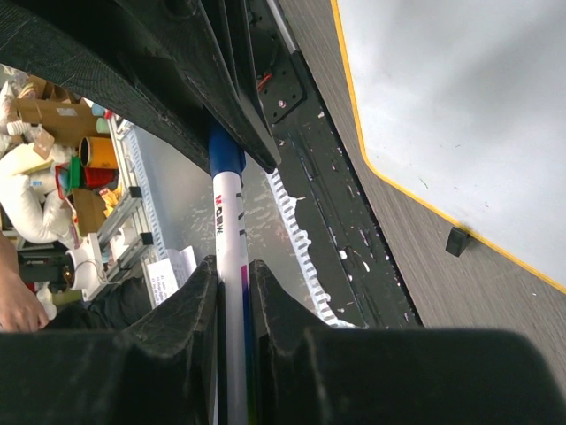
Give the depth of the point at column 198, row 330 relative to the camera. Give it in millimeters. 77mm
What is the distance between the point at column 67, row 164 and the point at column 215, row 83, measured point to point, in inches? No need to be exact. 126in
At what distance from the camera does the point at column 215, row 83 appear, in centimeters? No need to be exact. 12cm
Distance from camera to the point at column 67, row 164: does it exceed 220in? No
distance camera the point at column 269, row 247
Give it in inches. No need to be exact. 22in
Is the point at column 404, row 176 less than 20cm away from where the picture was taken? No
